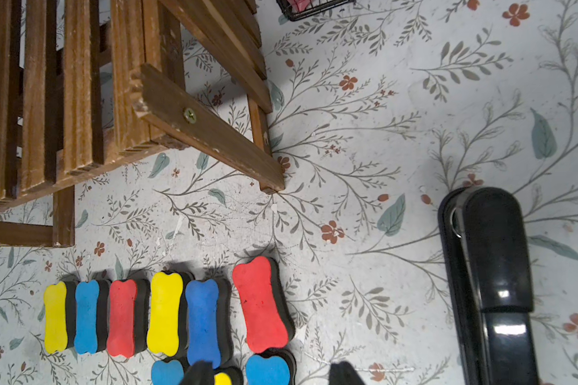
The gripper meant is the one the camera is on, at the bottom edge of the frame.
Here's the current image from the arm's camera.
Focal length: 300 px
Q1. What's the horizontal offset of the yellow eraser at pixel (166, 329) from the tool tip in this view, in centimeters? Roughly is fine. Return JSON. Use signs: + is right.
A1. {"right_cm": -10}

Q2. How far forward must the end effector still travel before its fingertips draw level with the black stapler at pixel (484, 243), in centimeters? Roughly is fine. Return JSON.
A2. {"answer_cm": 8}

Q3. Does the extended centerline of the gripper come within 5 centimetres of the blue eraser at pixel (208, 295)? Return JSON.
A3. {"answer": false}

